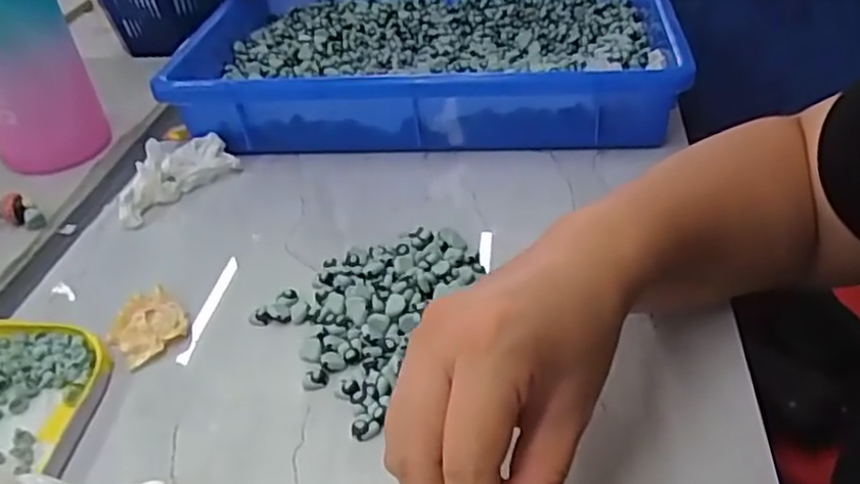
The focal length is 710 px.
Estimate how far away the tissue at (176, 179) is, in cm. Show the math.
Endpoints: (120, 222), (236, 157)
Physical size: about 9.3 cm
Size in the image = sqrt((236 - 120)^2 + (222 - 157)^2) = 133 px
Distance from the camera = focal length * physical size / size in the image = 710 * 9.3 / 133 = 49.6 cm
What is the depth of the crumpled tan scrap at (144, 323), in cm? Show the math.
Endpoints: (112, 347), (178, 301)
Physical size: about 4.4 cm
Size in the image = sqrt((178 - 112)^2 + (347 - 301)^2) = 80 px
Distance from the camera = focal length * physical size / size in the image = 710 * 4.4 / 80 = 39.1 cm
